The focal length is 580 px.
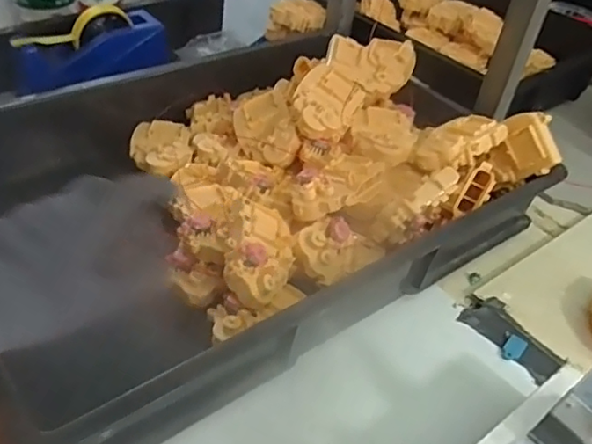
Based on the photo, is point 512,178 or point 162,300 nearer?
point 162,300

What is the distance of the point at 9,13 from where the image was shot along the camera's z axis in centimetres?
81.7

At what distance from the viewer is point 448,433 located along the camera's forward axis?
0.488 meters

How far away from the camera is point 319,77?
2.204ft

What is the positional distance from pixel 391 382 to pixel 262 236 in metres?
0.176

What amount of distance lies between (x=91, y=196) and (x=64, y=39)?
1.606ft

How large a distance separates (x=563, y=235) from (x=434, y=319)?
0.765 feet

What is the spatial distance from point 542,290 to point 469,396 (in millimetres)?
189

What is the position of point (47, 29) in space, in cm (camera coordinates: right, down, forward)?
(-33.1, -25.6, 77.1)

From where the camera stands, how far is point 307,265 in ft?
1.803

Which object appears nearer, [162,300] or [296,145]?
[162,300]

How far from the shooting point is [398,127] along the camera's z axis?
682 millimetres

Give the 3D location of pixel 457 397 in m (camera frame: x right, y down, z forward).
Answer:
(0.143, 0.156, 0.509)

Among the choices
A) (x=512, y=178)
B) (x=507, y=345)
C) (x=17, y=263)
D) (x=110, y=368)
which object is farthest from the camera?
(x=512, y=178)

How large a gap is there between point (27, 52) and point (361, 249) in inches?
19.40

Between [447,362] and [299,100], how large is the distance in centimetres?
32.0

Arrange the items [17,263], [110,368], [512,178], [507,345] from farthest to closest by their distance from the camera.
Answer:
[512,178] → [507,345] → [110,368] → [17,263]

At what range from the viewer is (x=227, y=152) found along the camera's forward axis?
689 millimetres

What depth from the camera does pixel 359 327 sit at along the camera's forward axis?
55.0cm

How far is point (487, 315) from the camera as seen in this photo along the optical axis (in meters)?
0.603

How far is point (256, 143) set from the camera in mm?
665

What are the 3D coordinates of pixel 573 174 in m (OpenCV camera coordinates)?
(0.383, -0.064, 0.816)
